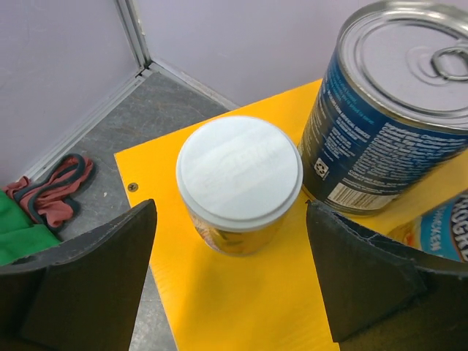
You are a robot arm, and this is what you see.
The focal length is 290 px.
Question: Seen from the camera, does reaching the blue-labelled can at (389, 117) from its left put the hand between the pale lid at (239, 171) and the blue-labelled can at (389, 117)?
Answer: Yes

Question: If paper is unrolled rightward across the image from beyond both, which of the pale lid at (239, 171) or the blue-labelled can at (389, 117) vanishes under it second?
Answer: The blue-labelled can

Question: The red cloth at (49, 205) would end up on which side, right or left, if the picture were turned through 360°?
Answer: Left

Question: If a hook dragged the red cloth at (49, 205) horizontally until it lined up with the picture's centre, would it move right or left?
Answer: Right

